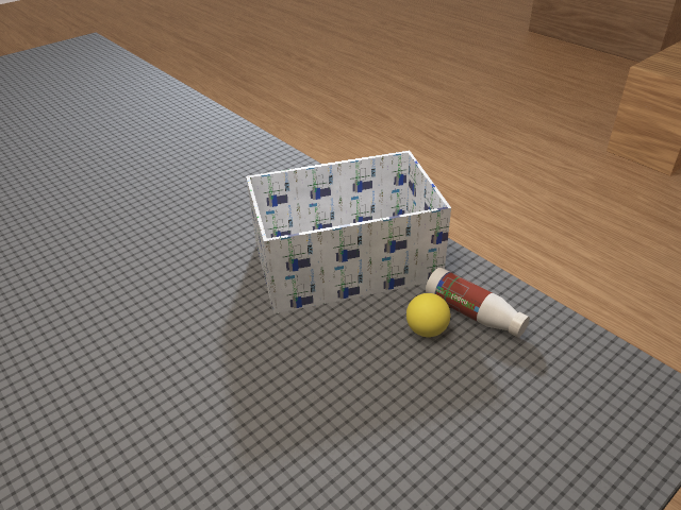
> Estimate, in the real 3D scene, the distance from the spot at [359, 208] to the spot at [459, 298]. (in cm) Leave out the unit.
24.1
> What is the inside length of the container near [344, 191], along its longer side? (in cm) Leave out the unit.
24.1
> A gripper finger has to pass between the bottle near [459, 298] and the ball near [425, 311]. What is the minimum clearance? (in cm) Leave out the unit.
1.6
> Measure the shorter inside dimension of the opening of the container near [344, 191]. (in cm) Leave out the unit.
15.2
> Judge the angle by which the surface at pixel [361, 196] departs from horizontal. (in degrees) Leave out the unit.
90
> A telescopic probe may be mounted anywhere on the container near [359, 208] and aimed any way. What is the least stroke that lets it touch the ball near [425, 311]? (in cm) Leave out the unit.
6.0
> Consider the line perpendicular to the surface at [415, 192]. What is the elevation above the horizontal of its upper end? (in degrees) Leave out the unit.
0
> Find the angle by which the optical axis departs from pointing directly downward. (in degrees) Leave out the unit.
51
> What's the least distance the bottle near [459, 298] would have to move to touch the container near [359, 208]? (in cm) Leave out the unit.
1.0
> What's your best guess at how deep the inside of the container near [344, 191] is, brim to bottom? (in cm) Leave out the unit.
12.2
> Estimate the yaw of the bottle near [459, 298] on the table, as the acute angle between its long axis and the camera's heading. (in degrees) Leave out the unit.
47
